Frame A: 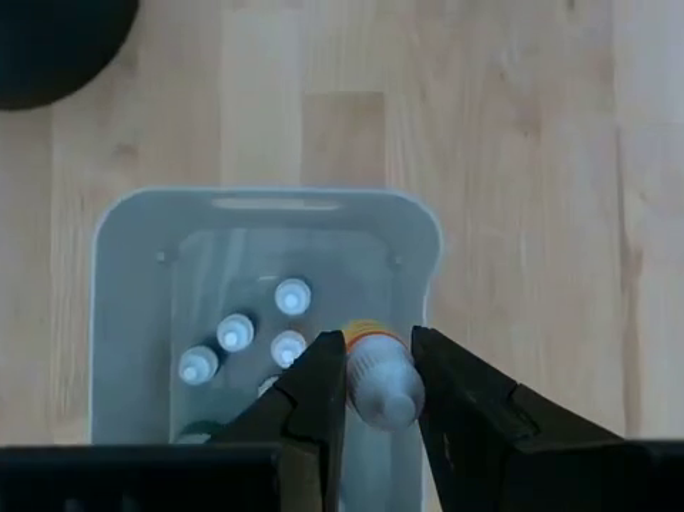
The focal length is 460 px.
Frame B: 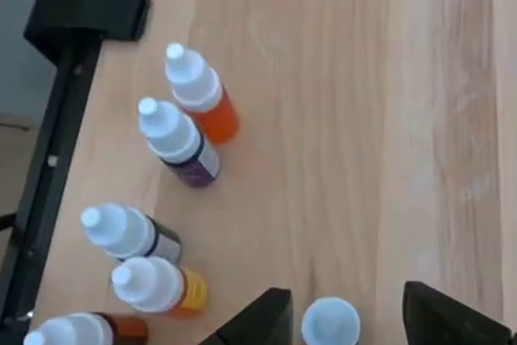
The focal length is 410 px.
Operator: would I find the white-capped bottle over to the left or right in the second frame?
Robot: Left
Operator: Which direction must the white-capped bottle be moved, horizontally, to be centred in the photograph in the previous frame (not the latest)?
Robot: Right
